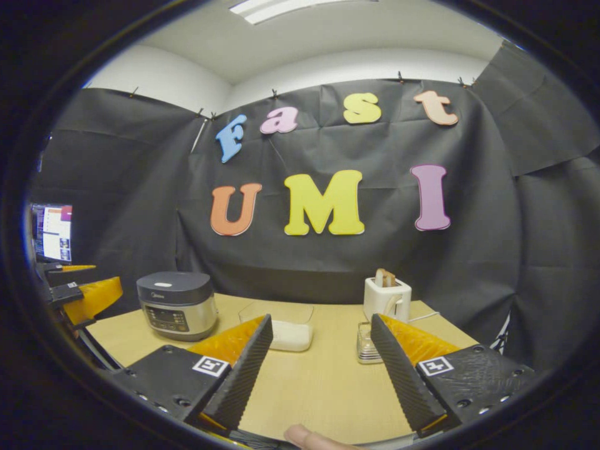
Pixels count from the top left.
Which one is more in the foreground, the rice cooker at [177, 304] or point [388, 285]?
the rice cooker at [177, 304]
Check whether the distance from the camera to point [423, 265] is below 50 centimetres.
no
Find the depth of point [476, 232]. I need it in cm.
59 centimetres
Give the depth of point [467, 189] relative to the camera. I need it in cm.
62 centimetres
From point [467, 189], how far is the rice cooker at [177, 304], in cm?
108 centimetres
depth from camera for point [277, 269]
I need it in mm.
886 millimetres
